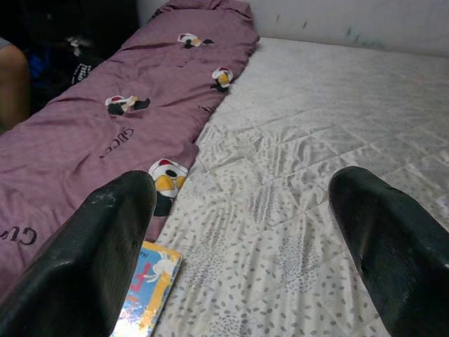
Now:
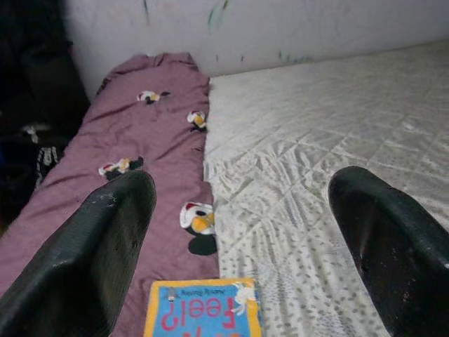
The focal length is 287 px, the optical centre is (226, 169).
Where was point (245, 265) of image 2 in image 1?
[185, 238]
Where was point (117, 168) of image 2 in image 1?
[123, 103]
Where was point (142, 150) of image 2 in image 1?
[154, 93]
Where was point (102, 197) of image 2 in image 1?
on the gripper
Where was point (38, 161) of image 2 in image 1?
[74, 75]
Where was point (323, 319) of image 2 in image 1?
[225, 320]
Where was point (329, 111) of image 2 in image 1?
[365, 112]
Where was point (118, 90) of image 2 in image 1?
[163, 25]
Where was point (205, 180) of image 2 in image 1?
[197, 142]
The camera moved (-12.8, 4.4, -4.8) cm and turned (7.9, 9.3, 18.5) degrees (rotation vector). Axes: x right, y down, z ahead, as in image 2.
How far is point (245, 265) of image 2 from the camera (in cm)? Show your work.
Same point in image 1: (185, 238)
Lens distortion: small
With the camera's turn undone = (185, 238) rotated by (-7.9, -9.3, -18.5) degrees = (167, 302)
Disparity in x = 167 - 245 = -78 px
Pixels from centre = 167 - 226 = -59 px
Depth = (focal length * move right - pixels from centre * move ahead) / disparity = (287 * (-12.8) - (-59) * (-4.8)) / (-78) = (-3673.6 - 283.2) / (-78) = -3956.8 / (-78) = 50.7 cm
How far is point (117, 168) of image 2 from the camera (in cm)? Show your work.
Same point in image 1: (123, 103)
Lens distortion: small
With the camera's turn undone = (123, 103) rotated by (-7.9, -9.3, -18.5) degrees = (59, 185)
Disparity in x = 59 - 117 = -58 px
Pixels from centre = 59 - 226 = -167 px
Depth = (focal length * move right - pixels from centre * move ahead) / disparity = (287 * (-12.8) - (-167) * (-4.8)) / (-58) = (-3673.6 - 801.6) / (-58) = -4475.2 / (-58) = 77.2 cm
